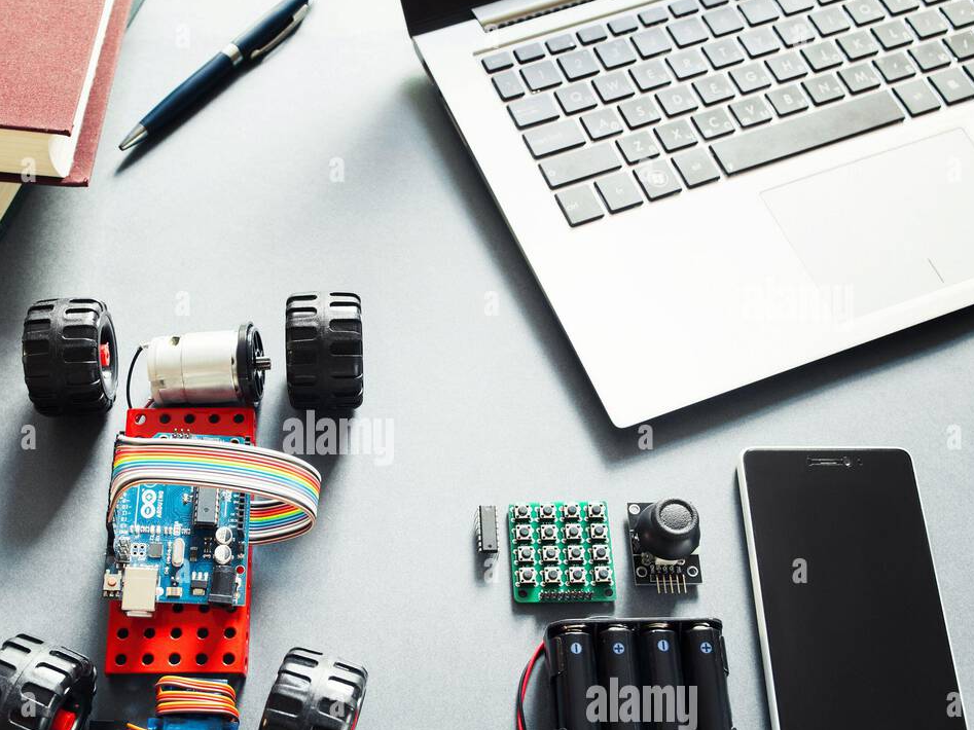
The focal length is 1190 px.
Measured across, the blue circuit board near 178,547 comes to five centimetres.
Between the aa battery near 614,685 and the laptop key near 806,132, the greater distance from the camera belongs to the laptop key.
The smartphone appears at a camera distance of forty-five centimetres.
From one end to the other, the laptop key near 806,132 is roughly eight centimetres.
